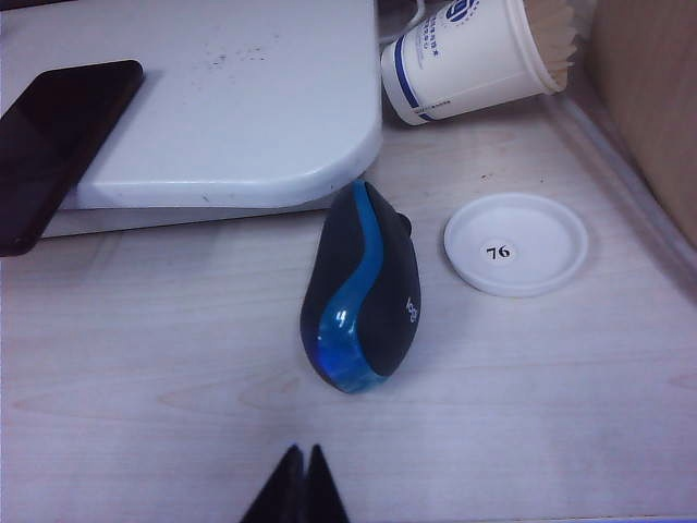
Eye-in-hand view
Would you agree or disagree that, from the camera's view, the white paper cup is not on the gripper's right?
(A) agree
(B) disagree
(B)
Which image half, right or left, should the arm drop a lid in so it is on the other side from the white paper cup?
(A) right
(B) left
(B)
